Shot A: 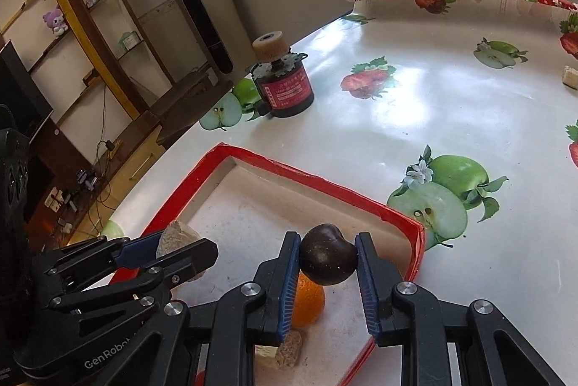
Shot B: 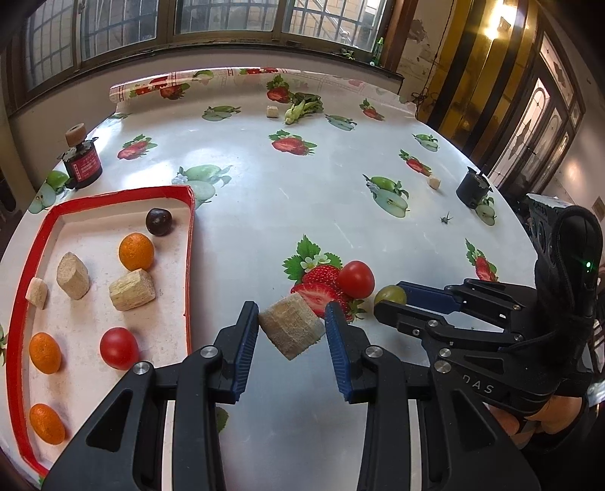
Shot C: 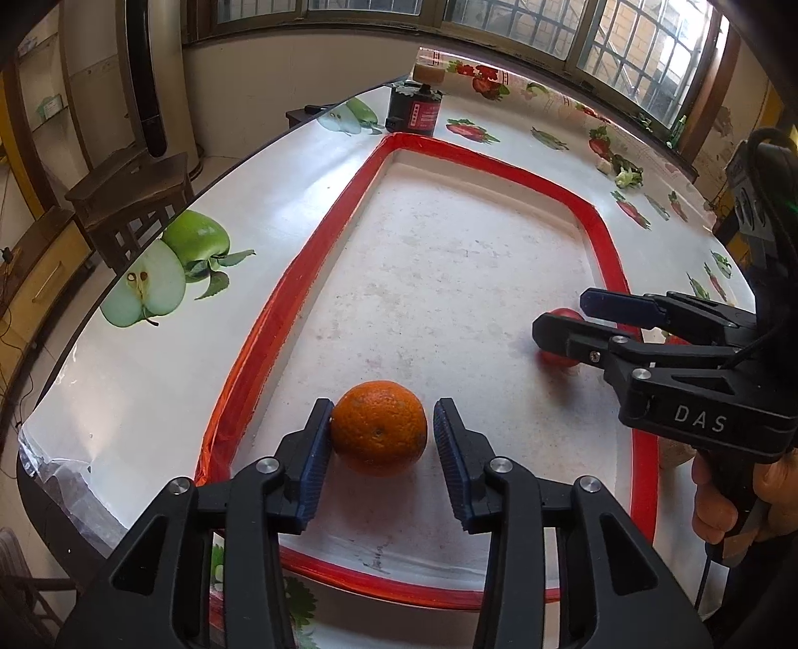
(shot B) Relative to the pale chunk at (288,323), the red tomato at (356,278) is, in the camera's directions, 0.06 metres to the right, 0.01 metres up and 0.08 metres forward.
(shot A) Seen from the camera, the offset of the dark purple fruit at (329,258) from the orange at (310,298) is 0.01 metres to the right, 0.03 metres up and 0.02 metres back.
